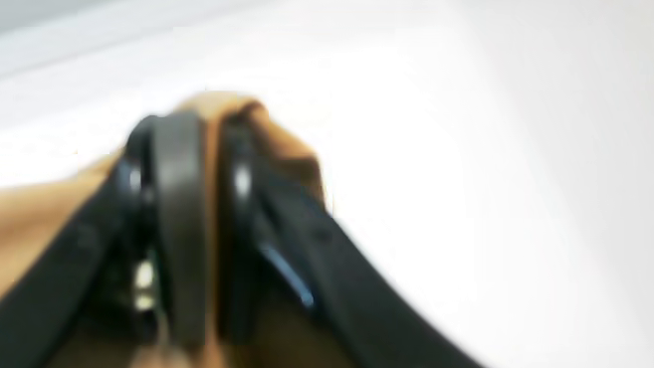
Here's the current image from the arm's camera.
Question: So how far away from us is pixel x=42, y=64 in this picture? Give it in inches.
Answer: 17.7

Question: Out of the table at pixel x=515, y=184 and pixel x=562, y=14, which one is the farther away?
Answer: pixel x=562, y=14

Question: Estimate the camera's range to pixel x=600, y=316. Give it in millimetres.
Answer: 253

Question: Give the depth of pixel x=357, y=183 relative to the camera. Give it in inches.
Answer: 12.4

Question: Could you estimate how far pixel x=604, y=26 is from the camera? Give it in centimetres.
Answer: 36.8

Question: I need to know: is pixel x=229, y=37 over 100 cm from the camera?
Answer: No.

